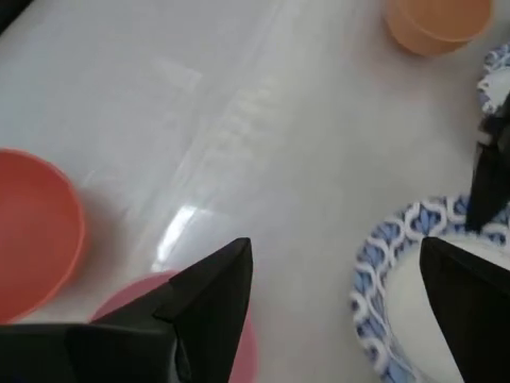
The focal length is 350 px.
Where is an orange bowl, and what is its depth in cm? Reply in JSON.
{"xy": [21, 206], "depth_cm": 33.9}
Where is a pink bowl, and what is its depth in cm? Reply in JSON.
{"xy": [243, 362], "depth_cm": 31.6}
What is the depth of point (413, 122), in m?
0.49
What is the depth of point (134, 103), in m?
0.40
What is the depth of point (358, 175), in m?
0.45
